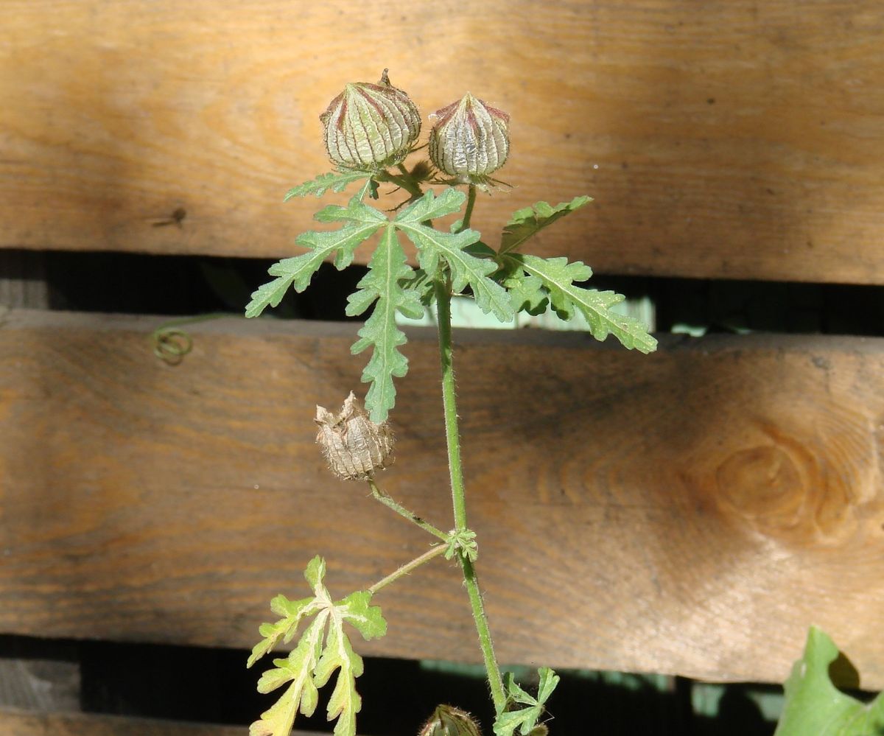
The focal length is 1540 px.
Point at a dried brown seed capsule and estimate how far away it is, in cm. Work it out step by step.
Pixel: (370, 126)
Opposite edges: (325, 144), (416, 107)
Size in pixels = √((416 − 325)² + (144 − 107)²) = 98 px
Actual size ≈ 1.9 cm
Depth = focal length × actual size / size in pixels = 1540 × 1.9 / 98 = 29.9 cm
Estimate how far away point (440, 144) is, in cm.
30.0
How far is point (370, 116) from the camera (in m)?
0.294
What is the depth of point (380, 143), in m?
0.296
